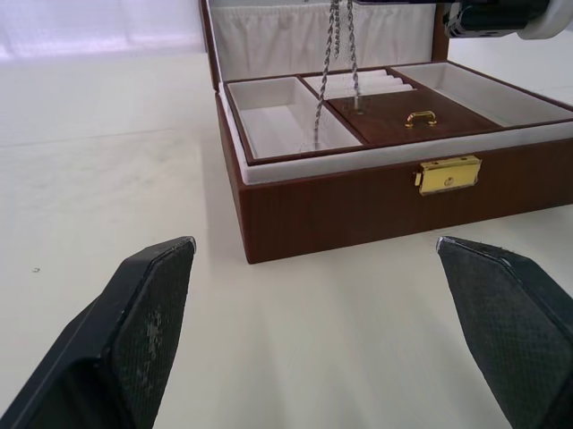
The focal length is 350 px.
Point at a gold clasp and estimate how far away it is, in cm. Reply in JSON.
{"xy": [454, 173], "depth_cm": 18.9}
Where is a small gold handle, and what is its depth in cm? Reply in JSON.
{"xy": [432, 121], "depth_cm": 20.7}
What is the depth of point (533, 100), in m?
0.25
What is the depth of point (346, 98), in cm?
24.9
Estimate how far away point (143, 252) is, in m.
0.08
